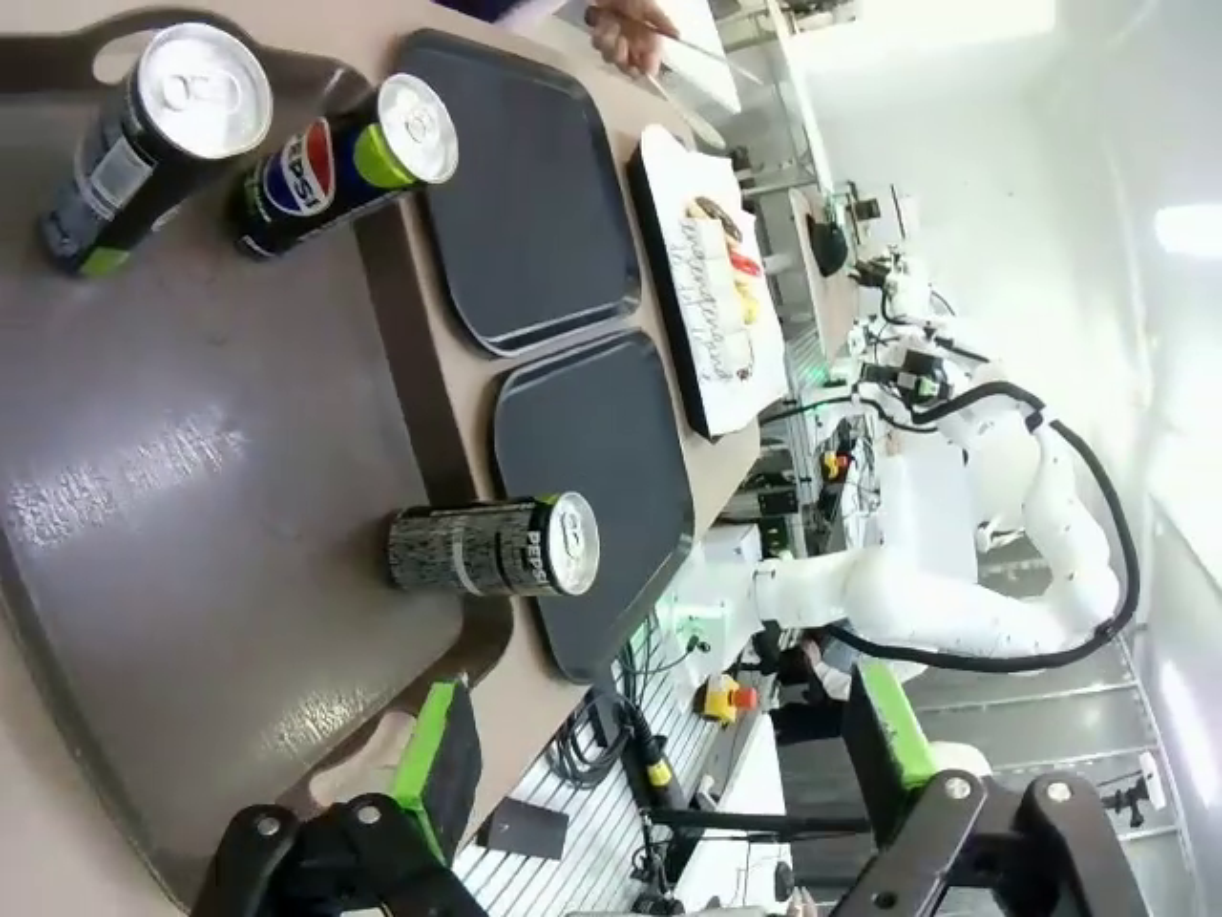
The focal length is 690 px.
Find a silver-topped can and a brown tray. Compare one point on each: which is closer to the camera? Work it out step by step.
Silver-topped can: pixel (531, 545), depth ≈ 33.0 cm
Brown tray: pixel (210, 457), depth ≈ 29.0 cm
Comparison: 29.0 < 33.0
Closer: brown tray
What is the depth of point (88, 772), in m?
0.208
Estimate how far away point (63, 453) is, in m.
0.223
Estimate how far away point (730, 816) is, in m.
0.759
